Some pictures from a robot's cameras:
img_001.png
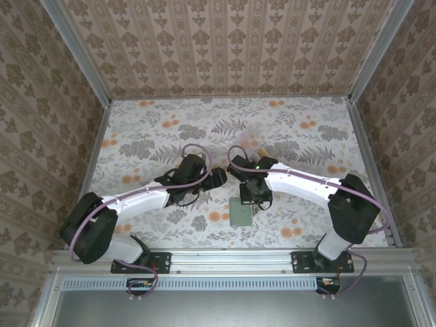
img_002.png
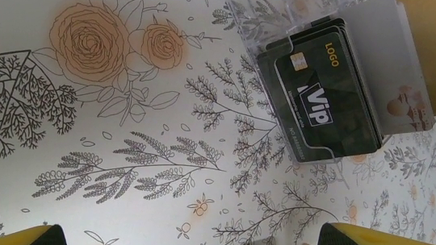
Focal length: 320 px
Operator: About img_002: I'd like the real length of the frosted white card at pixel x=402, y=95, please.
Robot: 93 millimeters
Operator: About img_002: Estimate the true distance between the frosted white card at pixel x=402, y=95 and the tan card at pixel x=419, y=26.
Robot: 43 millimeters
